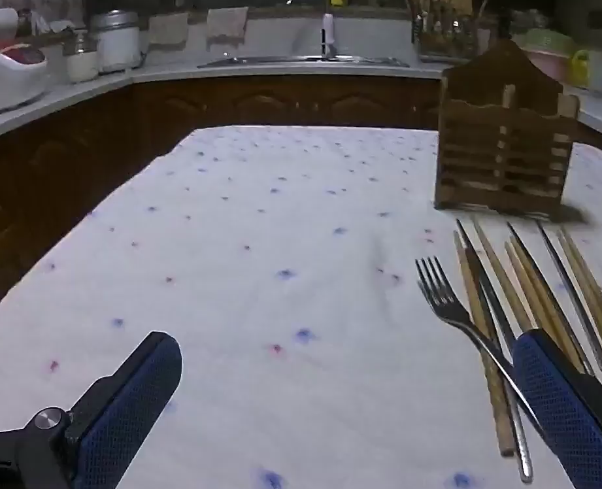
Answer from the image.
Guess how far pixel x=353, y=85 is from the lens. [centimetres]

It's 136.7 cm away.

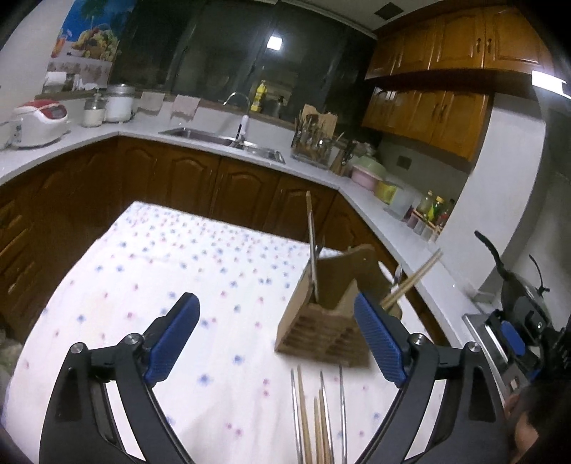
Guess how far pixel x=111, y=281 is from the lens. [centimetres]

It's 29.1 cm away.

